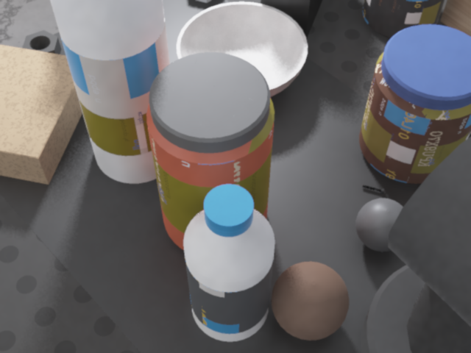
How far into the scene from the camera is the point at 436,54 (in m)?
0.52

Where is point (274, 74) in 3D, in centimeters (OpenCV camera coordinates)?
(3.8, -10.0, 65.2)

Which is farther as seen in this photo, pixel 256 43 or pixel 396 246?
pixel 256 43

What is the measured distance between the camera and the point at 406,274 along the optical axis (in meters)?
0.49

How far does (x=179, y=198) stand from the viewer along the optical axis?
0.47m

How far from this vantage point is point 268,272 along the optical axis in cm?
43.7

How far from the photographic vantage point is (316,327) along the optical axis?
0.46 meters

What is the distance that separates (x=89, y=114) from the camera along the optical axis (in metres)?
0.52

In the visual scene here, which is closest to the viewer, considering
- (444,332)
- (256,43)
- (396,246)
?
(396,246)

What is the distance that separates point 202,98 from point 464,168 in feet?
0.57

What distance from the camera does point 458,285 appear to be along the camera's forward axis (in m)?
0.34

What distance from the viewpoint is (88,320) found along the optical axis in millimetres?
508

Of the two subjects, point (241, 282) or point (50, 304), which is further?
point (50, 304)

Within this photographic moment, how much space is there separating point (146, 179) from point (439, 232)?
11.88 inches

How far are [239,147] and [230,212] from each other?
53 millimetres

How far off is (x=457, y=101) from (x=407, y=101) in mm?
37

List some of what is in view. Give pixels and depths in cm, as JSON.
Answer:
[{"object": "ball", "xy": [310, 301], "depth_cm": 45.9}]

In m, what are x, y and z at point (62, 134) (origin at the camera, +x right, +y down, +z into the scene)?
(-0.154, -0.038, 0.591)
